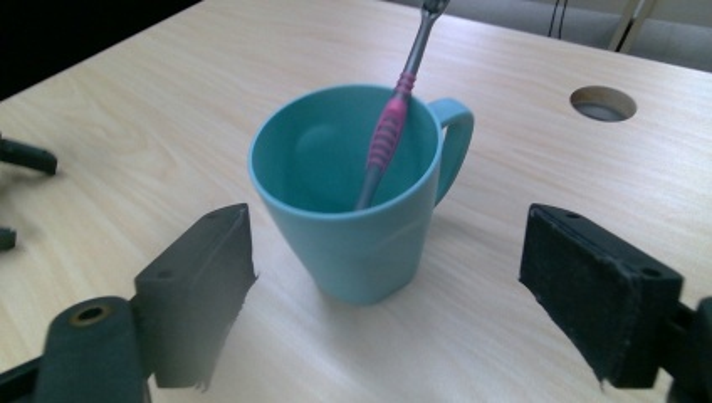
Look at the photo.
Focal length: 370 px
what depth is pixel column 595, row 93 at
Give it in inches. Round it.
13 in.
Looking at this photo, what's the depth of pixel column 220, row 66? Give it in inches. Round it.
17 in.
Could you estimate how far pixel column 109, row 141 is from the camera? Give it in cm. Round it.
35 cm.
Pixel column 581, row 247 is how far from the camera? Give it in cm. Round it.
8 cm.
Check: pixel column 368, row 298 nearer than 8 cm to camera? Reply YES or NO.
NO.
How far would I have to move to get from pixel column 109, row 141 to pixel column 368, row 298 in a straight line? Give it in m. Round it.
0.31 m.
